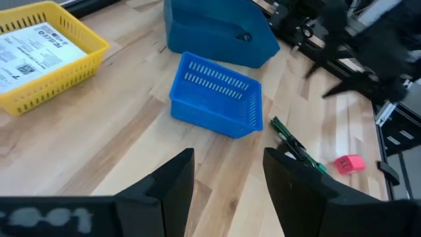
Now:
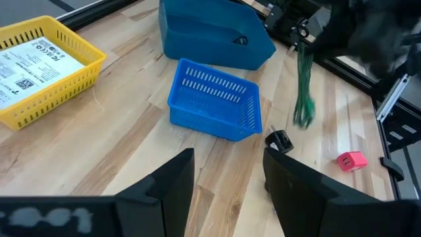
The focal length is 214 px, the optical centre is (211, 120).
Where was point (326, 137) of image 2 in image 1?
[325, 139]
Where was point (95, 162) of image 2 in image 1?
[94, 152]
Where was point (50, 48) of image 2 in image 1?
[53, 34]
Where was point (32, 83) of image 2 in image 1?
[33, 69]
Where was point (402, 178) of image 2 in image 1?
[397, 183]
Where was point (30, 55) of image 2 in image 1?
[32, 40]
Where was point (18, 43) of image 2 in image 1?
[20, 27]
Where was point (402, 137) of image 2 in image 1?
[399, 143]
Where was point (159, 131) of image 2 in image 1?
[160, 124]
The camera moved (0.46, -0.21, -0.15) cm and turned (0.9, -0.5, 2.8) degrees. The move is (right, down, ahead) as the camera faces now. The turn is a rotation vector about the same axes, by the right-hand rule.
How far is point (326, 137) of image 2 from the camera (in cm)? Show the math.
In image 1: (325, 139)
Lens distortion: small
Without the rotation = (325, 139) rotated by (-0.9, 0.5, -2.8) degrees = (328, 137)
Disparity in x = 328 - 326 = 2 px, too small to triangulate
Depth: about 48.4 cm
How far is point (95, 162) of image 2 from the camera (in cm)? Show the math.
In image 1: (94, 152)
Lens distortion: small
Without the rotation = (94, 152) rotated by (-0.9, 0.5, -2.8) degrees = (98, 161)
Disparity in x = 98 - 95 = 3 px, too small to triangulate
Depth: about 27.6 cm
